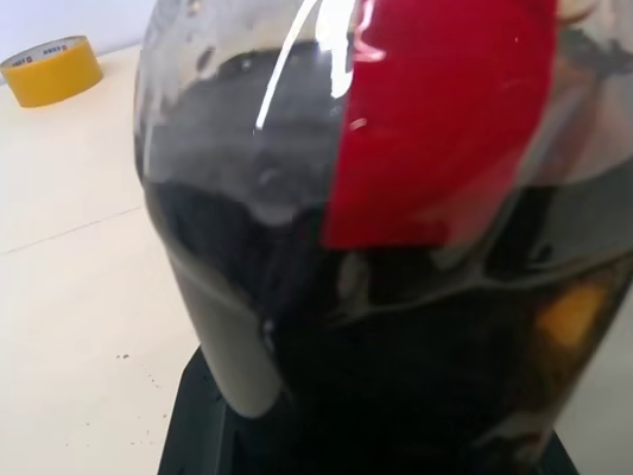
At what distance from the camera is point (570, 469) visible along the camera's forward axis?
0.213 ft

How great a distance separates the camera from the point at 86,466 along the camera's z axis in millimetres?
137

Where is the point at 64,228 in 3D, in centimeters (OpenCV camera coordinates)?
(-13.2, -0.5, 23.9)

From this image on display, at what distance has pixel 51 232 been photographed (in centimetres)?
23.9

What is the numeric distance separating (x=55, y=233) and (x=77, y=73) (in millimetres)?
251

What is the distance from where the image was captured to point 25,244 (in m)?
0.234

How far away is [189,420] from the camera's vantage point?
63 mm

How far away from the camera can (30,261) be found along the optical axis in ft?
0.727

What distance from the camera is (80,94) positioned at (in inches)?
16.54

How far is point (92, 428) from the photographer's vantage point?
0.146 meters

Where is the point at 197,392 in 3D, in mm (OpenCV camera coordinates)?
(-17, 23, 68)

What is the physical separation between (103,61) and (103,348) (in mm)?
428

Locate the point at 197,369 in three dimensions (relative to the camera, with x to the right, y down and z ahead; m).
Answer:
(-0.018, 0.021, 0.072)

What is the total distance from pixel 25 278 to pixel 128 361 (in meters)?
0.087

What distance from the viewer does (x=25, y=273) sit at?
0.214 meters
